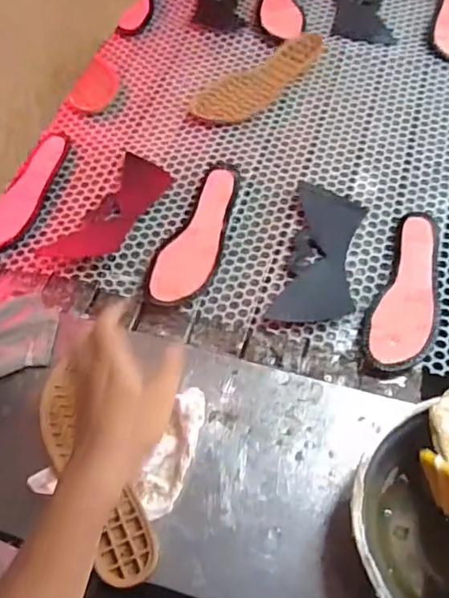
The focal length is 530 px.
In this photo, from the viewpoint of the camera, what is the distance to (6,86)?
53.4 cm

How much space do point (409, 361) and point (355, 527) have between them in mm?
226

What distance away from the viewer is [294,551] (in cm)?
45.9

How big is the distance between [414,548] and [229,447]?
0.188 metres

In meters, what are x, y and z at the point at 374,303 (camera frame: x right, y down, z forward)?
(0.178, 0.006, 0.634)

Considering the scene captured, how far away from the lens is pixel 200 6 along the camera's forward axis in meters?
0.958

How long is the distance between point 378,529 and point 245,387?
184 mm

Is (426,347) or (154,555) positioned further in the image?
(426,347)

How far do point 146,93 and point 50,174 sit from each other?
213 mm

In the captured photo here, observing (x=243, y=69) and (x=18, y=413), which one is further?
(x=243, y=69)

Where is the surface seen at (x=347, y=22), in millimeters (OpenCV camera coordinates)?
(201, -451, 916)

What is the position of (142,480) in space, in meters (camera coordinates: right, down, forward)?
(-0.078, 0.171, 0.483)

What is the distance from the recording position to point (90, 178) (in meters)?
0.754

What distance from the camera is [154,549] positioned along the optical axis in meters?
0.449

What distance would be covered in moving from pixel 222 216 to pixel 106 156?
0.213 meters

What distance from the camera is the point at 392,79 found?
84.7 cm

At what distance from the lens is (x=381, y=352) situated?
585 mm

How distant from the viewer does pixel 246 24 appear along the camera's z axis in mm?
922

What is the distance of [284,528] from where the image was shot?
1.540ft

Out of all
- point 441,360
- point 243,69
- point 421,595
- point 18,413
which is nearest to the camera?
point 421,595

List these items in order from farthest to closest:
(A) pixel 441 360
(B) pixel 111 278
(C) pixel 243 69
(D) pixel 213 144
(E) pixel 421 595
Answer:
(C) pixel 243 69 → (D) pixel 213 144 → (B) pixel 111 278 → (A) pixel 441 360 → (E) pixel 421 595

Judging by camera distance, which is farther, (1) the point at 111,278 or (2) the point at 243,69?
(2) the point at 243,69

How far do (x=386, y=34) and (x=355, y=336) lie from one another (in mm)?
559
